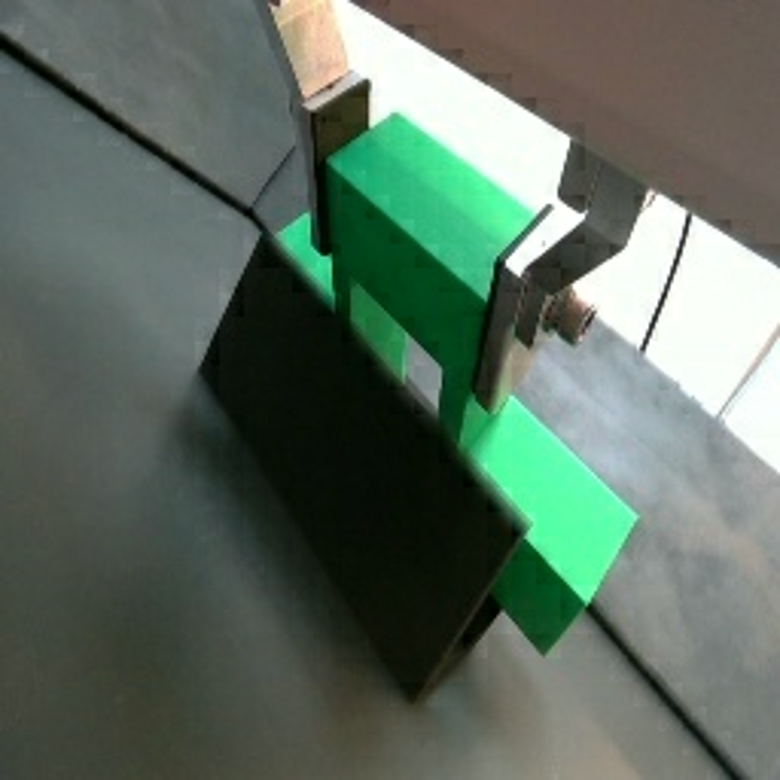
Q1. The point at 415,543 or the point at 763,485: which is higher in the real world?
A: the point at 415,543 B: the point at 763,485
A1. B

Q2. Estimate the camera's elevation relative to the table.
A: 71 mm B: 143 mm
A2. A

